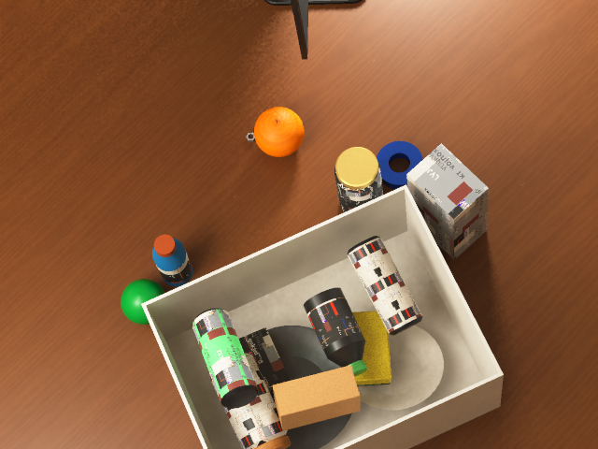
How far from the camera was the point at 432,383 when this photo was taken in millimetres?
2315

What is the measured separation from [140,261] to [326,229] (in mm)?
326

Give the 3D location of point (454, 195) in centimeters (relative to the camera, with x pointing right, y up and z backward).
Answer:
(21.4, 3.9, -226.9)

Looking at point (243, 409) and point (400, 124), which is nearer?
point (243, 409)

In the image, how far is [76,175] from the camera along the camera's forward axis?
2.515 meters

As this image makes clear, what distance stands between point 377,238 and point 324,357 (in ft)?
0.656

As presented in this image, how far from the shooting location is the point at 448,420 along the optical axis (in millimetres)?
2271

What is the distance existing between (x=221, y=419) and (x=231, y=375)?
7.51 inches

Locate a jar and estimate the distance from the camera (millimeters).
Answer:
[357,178], 2328 millimeters

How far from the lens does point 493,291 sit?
2.393 meters

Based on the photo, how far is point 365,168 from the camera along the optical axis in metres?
2.332

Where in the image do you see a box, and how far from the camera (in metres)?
(317,398), 2.200 metres

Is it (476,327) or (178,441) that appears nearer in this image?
(476,327)

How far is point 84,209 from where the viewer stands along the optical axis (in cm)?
249.5

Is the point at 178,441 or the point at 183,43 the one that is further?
the point at 183,43

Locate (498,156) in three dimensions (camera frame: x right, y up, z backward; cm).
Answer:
(29.8, 10.1, -246.6)

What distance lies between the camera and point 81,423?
237.7 centimetres

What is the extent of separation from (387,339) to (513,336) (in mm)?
194

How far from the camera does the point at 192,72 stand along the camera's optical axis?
8.397ft
